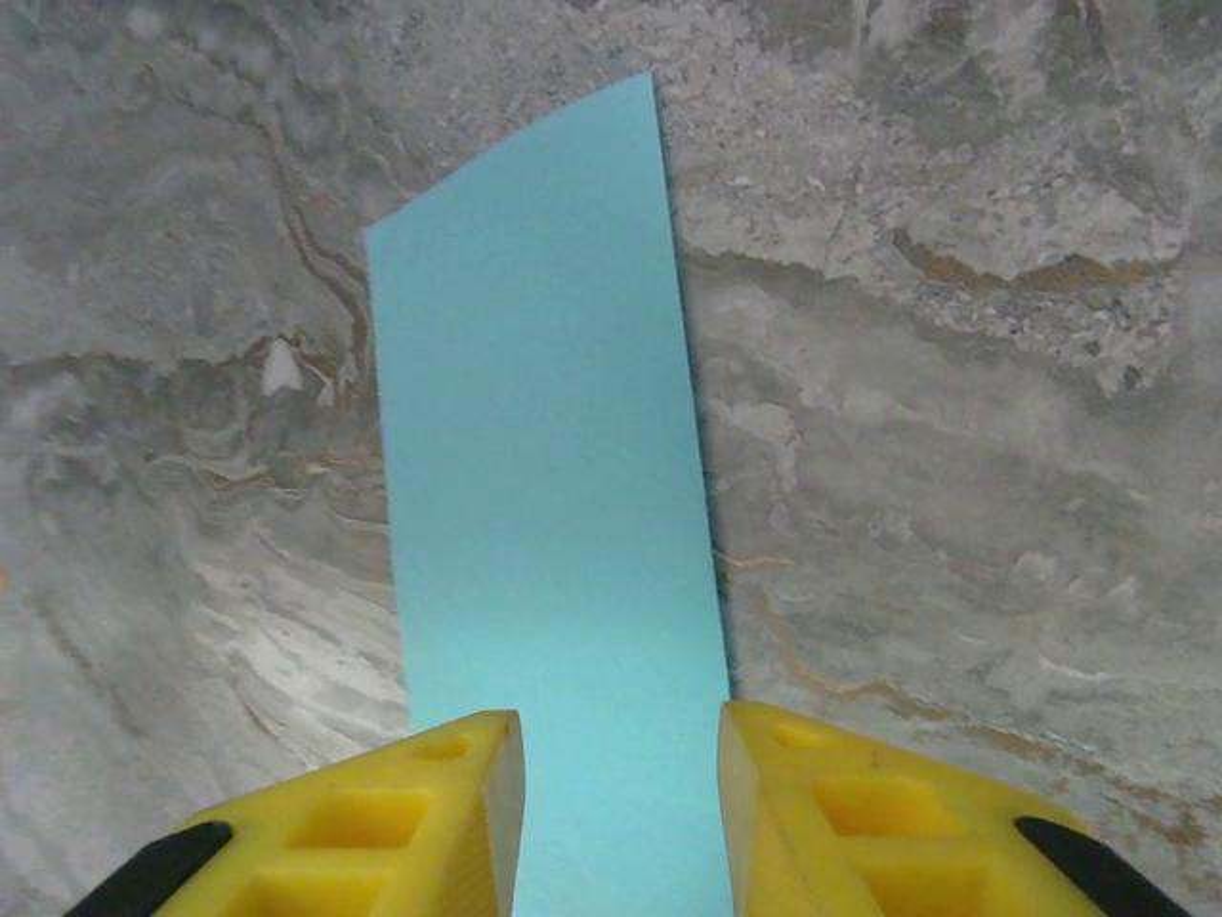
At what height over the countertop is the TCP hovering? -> 5.4 centimeters
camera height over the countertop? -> 13.1 centimeters
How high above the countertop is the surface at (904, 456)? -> 0.0 centimeters
